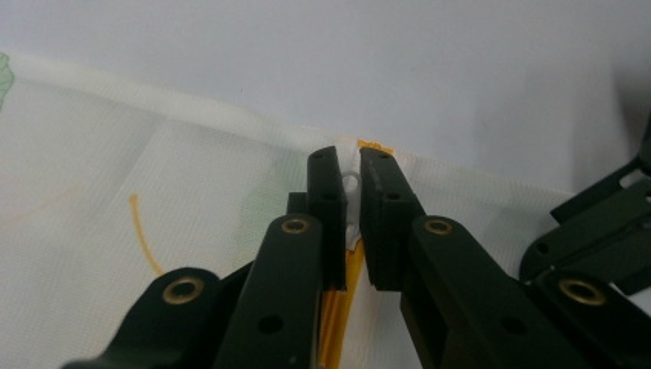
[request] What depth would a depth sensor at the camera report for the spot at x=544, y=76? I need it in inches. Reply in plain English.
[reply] The spot at x=544, y=76 is at a depth of 5.7 inches.
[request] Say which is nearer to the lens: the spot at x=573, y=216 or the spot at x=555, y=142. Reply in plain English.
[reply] The nearer to the camera, of the spot at x=573, y=216 and the spot at x=555, y=142, is the spot at x=573, y=216.
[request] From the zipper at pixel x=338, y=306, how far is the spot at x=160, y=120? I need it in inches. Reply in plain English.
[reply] The zipper at pixel x=338, y=306 and the spot at x=160, y=120 are 3.5 inches apart.
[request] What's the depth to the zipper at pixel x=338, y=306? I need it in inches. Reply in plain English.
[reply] From the viewpoint of this photo, the zipper at pixel x=338, y=306 is 3.9 inches away.
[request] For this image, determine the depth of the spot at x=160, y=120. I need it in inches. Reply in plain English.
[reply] The spot at x=160, y=120 appears at a camera distance of 4.7 inches.
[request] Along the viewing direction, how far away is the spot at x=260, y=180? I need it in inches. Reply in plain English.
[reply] From the viewpoint of this photo, the spot at x=260, y=180 is 4.5 inches away.
